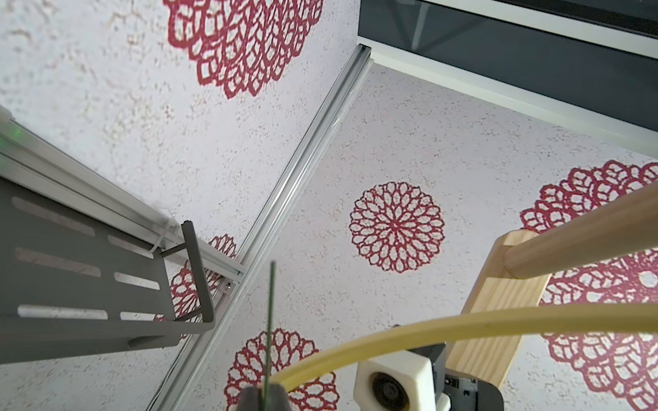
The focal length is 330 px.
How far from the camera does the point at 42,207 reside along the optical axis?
0.647 ft

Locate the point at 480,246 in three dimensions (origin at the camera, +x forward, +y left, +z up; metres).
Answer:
(0.655, -0.262, -0.070)

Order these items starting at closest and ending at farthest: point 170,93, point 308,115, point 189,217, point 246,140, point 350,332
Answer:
point 170,93
point 189,217
point 246,140
point 350,332
point 308,115

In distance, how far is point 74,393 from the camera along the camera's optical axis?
0.351 meters

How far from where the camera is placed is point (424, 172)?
70.1 centimetres

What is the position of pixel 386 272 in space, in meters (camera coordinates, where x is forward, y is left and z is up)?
(0.643, -0.099, -0.117)

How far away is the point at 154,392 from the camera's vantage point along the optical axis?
1.766 ft

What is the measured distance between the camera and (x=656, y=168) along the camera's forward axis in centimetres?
69.6

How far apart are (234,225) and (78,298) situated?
1.193 feet

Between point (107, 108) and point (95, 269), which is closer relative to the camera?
point (95, 269)

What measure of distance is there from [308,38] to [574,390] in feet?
2.152

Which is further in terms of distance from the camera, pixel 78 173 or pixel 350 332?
pixel 350 332

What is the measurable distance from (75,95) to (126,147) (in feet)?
0.220

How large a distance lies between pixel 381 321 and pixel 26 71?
58.5cm

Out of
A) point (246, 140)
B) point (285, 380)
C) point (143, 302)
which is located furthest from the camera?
point (246, 140)

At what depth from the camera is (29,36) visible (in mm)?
181

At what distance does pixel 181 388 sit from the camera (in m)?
0.556

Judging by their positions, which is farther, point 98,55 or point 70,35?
point 98,55

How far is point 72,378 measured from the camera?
34.0 centimetres

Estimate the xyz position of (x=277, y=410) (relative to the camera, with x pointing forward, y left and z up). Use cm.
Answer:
(7.9, 1.3, -4.7)

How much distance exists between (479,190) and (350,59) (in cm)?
36.3

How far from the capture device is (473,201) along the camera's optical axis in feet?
2.236

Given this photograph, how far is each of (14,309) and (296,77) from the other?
1.565 ft
